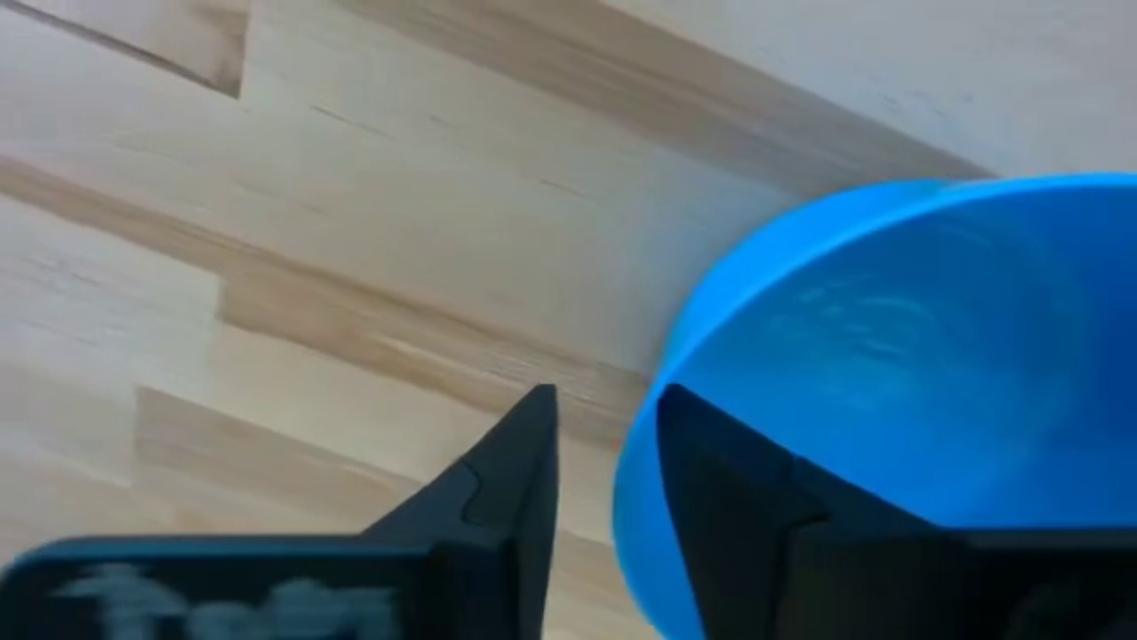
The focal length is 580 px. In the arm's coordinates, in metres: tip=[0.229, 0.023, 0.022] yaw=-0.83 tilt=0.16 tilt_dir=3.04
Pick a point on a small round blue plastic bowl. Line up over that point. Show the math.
Small round blue plastic bowl: pixel (906, 329)
Spot straight below the gripper: (626, 337)
Gap right in the image ≈ 0.060 m
Gap up in the image ≈ 0.008 m
Image right, in the arm's axes = (cos(yaw), sin(yaw)) = (cos(-0.83), sin(-0.83)) = (0.675, -0.738)
Image up, in the arm's axes = (-sin(yaw), cos(yaw)) = (0.738, 0.675)
Move = gap right × image right + gap up × image up = 0.060 × (0.675, -0.738) + 0.008 × (0.738, 0.675) = (0.046, -0.039) m
Goal = tip + move = (0.229, 0.023) + (0.046, -0.039) = (0.275, -0.016) m
Length of the move = √(0.046² + (-0.039)²) = 0.060 m
Lined up already (within 0.02 m)? 0.060 ≥ 0.02, so no
